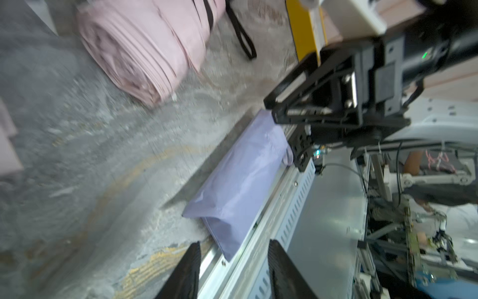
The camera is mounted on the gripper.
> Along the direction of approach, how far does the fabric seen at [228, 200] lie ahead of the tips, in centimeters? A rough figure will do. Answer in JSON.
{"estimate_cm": 6}
